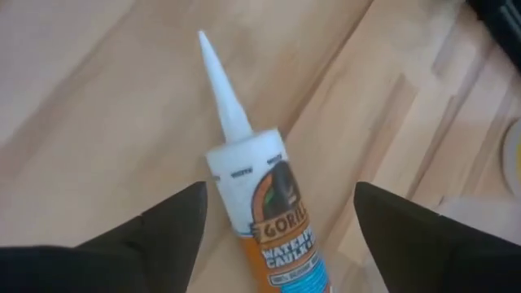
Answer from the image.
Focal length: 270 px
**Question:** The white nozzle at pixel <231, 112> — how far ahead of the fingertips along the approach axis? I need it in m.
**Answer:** 0.062 metres along the approach axis.

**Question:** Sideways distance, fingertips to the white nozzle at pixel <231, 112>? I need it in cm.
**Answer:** It comes to 2.7 centimetres to the left.

